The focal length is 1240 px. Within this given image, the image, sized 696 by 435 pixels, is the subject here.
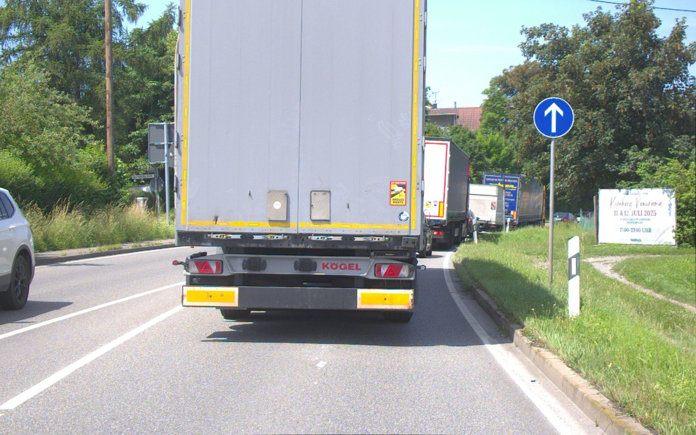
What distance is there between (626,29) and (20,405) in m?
39.4

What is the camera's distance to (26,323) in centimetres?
1446

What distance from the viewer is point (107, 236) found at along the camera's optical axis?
34.8 meters

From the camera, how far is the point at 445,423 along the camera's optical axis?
28.0 ft

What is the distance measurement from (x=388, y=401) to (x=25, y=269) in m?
7.97

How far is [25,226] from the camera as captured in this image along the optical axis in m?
16.1

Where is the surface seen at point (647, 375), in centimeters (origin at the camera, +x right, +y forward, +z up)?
(235, 966, -125)

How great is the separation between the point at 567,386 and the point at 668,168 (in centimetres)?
3072

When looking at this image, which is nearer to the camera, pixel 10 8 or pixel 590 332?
pixel 590 332

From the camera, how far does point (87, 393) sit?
959cm

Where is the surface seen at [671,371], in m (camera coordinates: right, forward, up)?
(2.52, 9.60, -1.21)

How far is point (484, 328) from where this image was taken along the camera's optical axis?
49.4ft

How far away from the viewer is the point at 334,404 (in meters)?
9.34

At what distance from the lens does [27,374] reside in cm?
1062

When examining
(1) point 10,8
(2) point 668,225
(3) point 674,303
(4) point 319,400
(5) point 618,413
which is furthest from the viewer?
(1) point 10,8

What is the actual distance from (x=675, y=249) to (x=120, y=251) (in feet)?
54.9

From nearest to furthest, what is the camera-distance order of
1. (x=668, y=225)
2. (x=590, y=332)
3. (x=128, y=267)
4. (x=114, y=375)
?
1. (x=114, y=375)
2. (x=590, y=332)
3. (x=128, y=267)
4. (x=668, y=225)

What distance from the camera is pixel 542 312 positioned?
47.2 feet

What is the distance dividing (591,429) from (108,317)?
8.50 meters

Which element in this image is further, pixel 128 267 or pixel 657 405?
pixel 128 267

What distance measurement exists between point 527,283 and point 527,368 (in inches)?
282

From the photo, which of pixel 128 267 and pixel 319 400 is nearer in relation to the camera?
pixel 319 400

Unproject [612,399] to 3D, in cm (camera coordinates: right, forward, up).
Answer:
(190, 882, -131)
